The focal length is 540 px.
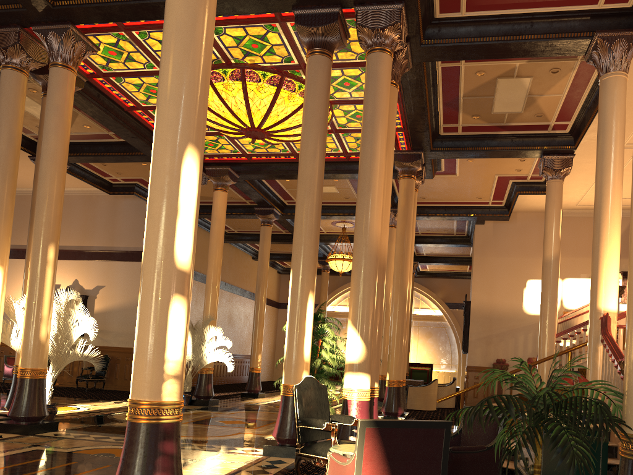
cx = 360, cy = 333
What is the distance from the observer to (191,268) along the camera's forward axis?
3.78 meters

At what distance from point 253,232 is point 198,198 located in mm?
18144

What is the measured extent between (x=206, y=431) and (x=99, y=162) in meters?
9.49

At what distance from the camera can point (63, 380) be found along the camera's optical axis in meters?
16.9

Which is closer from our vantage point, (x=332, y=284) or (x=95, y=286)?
(x=95, y=286)

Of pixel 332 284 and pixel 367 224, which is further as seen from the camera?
pixel 332 284

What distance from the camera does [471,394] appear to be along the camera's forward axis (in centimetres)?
1703

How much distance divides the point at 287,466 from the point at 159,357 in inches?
120

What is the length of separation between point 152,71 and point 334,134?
3.82 meters

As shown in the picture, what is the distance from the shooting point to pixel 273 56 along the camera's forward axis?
8824 millimetres

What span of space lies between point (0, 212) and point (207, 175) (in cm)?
602

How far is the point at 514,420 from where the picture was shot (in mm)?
3129

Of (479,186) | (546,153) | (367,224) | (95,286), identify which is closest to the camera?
(367,224)

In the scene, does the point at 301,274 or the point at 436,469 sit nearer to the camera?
the point at 436,469

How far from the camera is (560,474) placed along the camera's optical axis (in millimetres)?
4101

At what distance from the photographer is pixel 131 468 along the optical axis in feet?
11.6

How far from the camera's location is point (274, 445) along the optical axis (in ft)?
22.6

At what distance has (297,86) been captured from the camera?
9.46 m

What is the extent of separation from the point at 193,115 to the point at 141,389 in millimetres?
1917

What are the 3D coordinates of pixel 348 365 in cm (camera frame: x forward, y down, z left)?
(687, 41, 12)

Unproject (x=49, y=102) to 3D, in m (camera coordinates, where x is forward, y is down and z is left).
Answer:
(7.85, -3.37, 4.57)

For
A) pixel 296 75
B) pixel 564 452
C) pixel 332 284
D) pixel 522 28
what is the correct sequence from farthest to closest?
pixel 332 284
pixel 296 75
pixel 522 28
pixel 564 452

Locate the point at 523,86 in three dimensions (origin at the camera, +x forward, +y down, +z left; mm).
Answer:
(9372, -4295, -2819)
